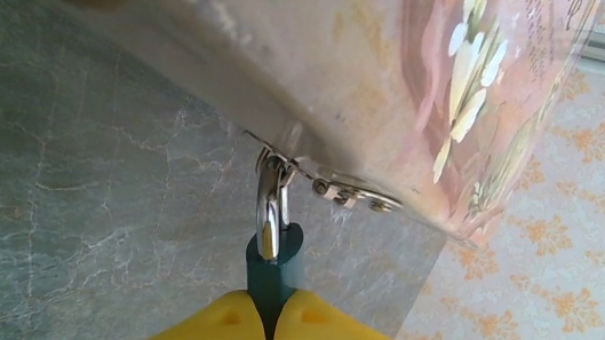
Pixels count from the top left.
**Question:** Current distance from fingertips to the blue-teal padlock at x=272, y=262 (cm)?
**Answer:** 1.2 cm

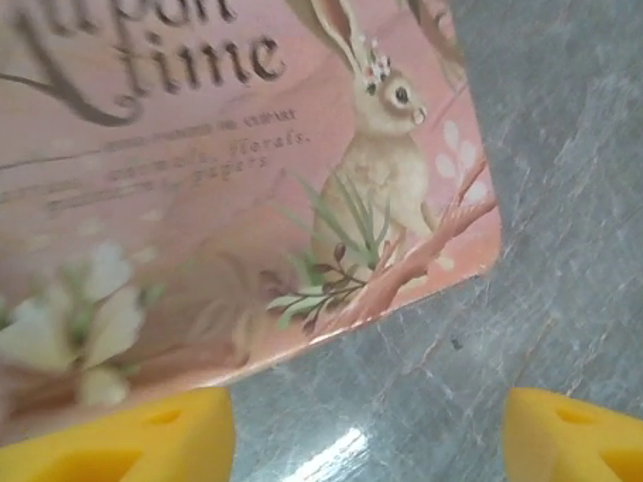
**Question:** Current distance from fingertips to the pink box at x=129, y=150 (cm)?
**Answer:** 7.6 cm

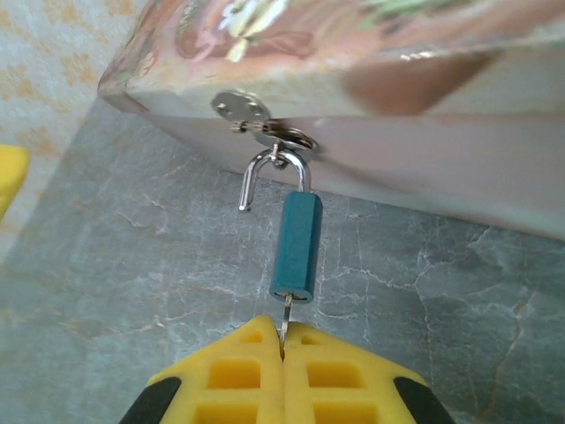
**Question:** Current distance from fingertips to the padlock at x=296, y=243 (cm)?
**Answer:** 2.7 cm

